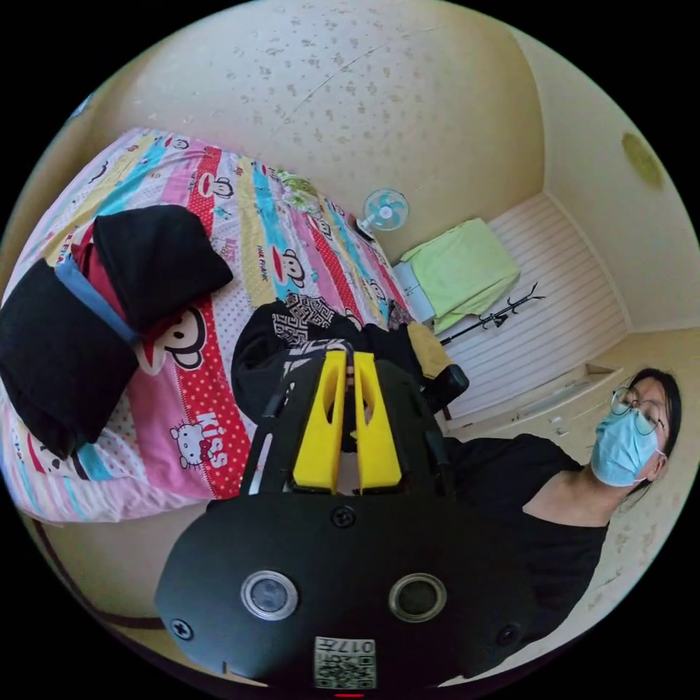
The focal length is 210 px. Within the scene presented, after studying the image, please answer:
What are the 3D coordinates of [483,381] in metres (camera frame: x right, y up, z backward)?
(1.659, -0.314, -2.306)

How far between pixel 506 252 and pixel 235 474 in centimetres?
288.2

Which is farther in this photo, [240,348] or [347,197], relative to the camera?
[347,197]

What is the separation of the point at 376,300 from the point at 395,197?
89.4 centimetres

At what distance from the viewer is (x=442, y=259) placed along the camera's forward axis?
2149 millimetres

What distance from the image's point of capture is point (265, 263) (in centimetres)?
63.6

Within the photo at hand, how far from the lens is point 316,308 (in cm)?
73.8

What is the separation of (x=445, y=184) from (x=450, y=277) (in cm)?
102.9

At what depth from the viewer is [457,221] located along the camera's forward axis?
198.1 cm

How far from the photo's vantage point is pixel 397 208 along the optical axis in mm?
1319

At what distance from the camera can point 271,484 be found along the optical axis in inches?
2.27

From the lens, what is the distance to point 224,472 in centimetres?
31.6

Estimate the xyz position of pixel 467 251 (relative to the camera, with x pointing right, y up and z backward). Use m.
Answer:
(1.352, 1.232, -2.015)

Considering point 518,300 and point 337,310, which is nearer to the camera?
point 337,310

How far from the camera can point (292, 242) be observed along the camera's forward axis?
2.641 feet

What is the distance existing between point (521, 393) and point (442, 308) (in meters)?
1.474

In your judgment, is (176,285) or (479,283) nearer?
(176,285)

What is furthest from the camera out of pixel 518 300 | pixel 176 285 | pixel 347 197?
pixel 518 300

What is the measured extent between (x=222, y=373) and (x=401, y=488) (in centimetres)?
45.7

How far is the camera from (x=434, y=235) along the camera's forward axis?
85.24 inches

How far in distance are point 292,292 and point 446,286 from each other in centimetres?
203.5

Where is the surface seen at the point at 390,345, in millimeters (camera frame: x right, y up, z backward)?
(166, 48, -893)

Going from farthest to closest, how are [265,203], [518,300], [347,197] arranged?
[518,300] > [347,197] > [265,203]
